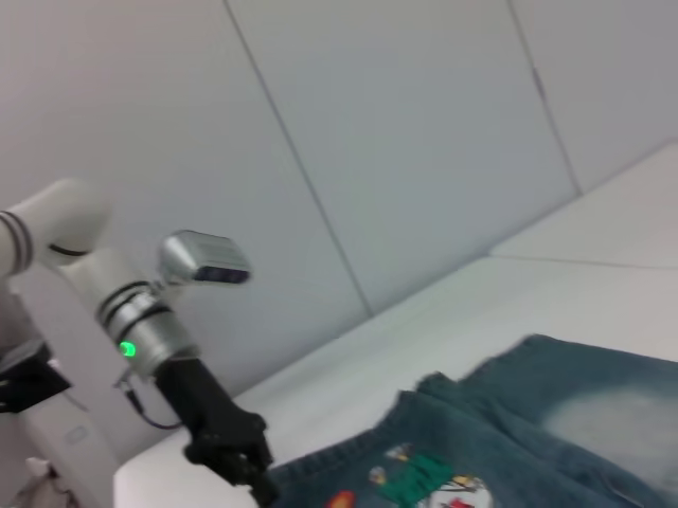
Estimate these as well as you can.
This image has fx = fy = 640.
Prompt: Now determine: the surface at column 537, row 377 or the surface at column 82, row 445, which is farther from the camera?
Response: surface at column 82, row 445

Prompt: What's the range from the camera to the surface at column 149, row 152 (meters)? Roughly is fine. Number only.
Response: 0.81

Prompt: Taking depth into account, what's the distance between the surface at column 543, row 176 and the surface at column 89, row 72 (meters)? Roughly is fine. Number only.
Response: 0.65

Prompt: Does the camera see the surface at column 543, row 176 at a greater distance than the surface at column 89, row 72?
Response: yes

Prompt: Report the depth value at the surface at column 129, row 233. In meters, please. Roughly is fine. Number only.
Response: 0.81

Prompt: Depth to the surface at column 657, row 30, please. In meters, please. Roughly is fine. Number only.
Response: 1.01

